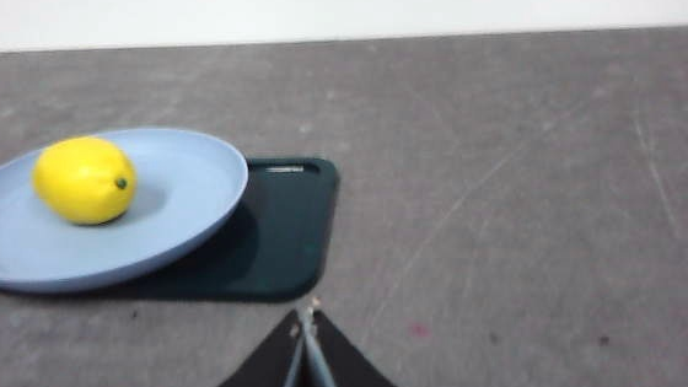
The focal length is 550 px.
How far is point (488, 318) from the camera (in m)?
0.294
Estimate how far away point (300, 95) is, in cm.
57.9
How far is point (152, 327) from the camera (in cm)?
30.6
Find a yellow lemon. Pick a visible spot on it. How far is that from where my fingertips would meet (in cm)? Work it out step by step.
Where the fingertips would meet: at (309, 350), depth ≈ 12.3 cm
Yellow lemon: at (82, 175), depth ≈ 34.8 cm
Forward = object depth - fingertip depth = 34.8 - 12.3 = 22.5 cm
Right of the fingertips ≈ -14.0 cm
Down from the fingertips ≈ -5.6 cm
Straight-line distance = √(forward² + right² + down²) = √(22.5² + (-14.0)² + (-5.6)²) = 27.1 cm
